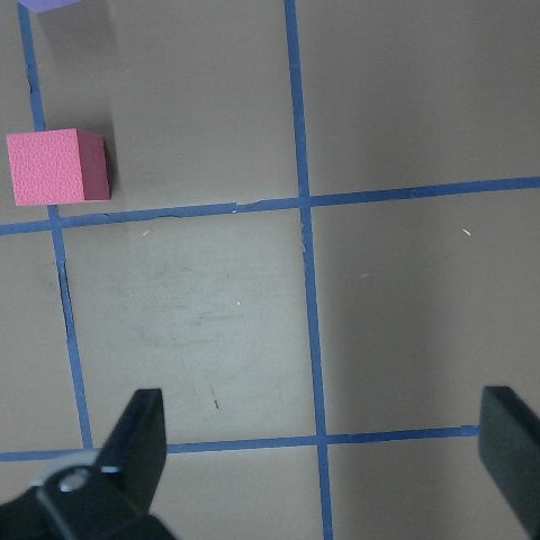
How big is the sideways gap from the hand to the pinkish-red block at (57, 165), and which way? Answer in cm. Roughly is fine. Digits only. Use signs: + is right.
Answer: -21
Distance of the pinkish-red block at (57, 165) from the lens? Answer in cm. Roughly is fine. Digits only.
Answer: 44
